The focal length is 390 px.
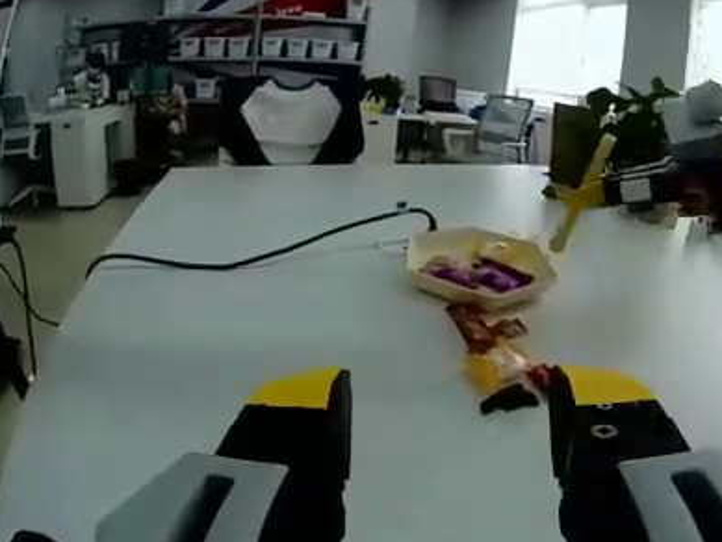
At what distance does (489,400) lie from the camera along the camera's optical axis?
0.31m

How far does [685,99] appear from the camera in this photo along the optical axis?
23.3 cm

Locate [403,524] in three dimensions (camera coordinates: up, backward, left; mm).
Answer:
(-167, -216, -16)

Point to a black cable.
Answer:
(251, 260)

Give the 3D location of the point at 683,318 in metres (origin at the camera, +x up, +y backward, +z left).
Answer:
(-0.088, -0.391, -0.422)

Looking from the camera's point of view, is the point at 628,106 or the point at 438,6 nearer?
the point at 628,106

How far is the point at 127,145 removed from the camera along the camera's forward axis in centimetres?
326.7

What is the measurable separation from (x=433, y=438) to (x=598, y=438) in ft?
0.77

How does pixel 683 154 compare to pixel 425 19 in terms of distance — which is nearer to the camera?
pixel 683 154

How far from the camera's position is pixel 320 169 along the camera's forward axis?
3.504 feet

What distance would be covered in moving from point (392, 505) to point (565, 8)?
3.97 metres

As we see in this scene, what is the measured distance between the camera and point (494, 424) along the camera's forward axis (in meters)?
0.29

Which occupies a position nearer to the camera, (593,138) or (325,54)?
(593,138)

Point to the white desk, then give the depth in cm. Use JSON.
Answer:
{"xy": [184, 312], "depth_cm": 42.0}

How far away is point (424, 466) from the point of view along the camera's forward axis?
259 mm

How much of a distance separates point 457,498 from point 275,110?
45.04 inches

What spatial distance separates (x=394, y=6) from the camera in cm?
422.2

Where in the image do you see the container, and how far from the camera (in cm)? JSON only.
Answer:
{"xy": [479, 266], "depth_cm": 52.3}

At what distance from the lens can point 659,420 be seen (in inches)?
2.63

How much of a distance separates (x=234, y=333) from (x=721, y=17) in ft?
9.63
